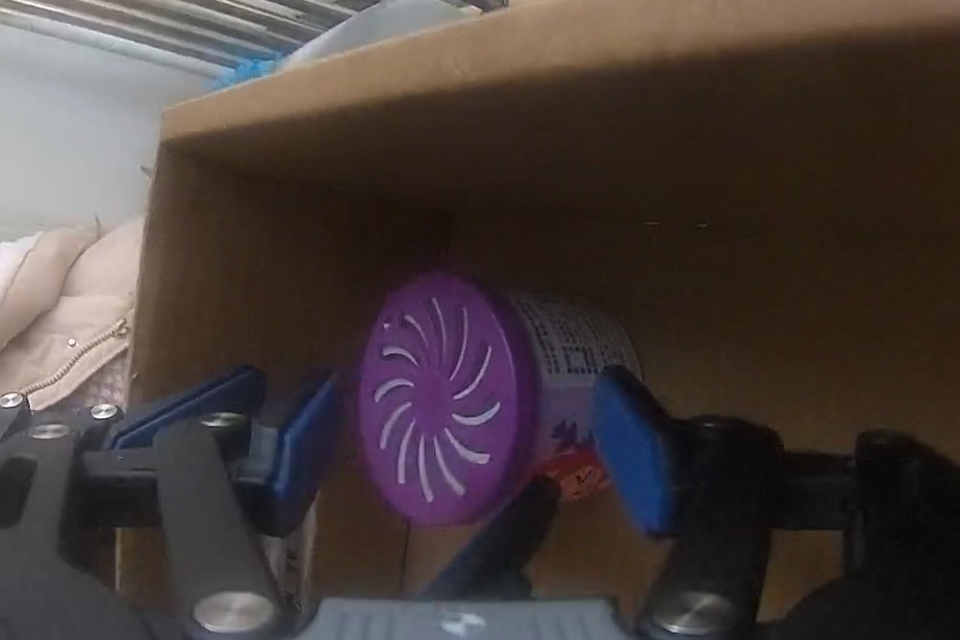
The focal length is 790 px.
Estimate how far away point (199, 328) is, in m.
0.233
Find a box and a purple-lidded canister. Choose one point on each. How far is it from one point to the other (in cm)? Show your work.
Box: at (957, 182), depth ≈ 11.5 cm
Purple-lidded canister: at (477, 384), depth ≈ 19.0 cm
Gap across the image ≈ 9.4 cm
Depth gap = 19.0 − 11.5 = 7.5 cm
Straight-line distance = √(gap across the image² + depth gap²) = √(9.4² + 7.5²) = 12.0 cm
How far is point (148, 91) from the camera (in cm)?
161.9
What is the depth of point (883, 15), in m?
0.069
